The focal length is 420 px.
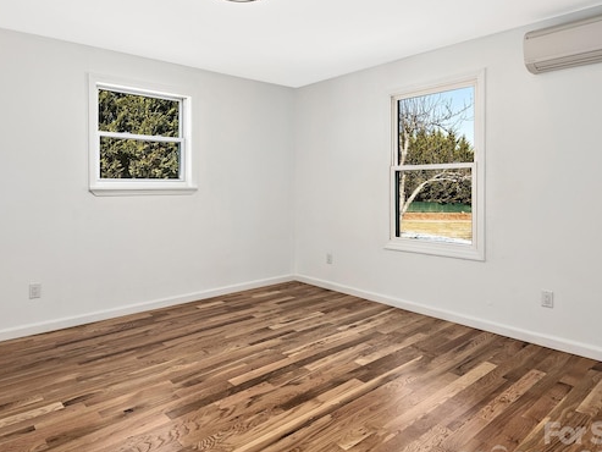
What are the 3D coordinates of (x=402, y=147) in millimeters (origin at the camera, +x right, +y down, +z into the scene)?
(1047, -826, 4385)

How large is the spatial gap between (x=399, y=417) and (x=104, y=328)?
2606 millimetres

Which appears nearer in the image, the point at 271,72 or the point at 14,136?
the point at 14,136

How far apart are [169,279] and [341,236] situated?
6.50 feet

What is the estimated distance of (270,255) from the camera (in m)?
5.27

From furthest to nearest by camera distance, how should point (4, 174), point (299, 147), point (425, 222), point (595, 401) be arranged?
point (299, 147) → point (425, 222) → point (4, 174) → point (595, 401)

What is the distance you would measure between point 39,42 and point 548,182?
424 centimetres

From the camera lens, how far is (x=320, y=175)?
5.12 meters

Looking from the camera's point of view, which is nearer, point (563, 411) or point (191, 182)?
point (563, 411)

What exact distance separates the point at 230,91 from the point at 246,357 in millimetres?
3009

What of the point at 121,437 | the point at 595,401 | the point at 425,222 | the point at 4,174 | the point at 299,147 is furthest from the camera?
the point at 299,147

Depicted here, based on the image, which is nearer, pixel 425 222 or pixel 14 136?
pixel 14 136

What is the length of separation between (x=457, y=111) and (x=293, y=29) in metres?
1.72

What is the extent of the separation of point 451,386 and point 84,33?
3782 mm

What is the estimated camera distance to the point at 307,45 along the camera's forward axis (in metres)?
3.73

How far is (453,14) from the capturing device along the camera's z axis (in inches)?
121

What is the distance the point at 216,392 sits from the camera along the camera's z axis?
2560 millimetres

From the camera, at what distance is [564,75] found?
10.3ft

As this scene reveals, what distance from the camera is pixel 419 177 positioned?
427cm

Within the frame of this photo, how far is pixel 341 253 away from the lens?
195 inches

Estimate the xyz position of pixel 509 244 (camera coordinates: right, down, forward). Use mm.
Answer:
(1704, 146, 3554)

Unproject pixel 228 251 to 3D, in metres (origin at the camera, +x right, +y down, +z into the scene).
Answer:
(-0.84, 0.28, 4.82)

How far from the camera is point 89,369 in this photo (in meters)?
2.84
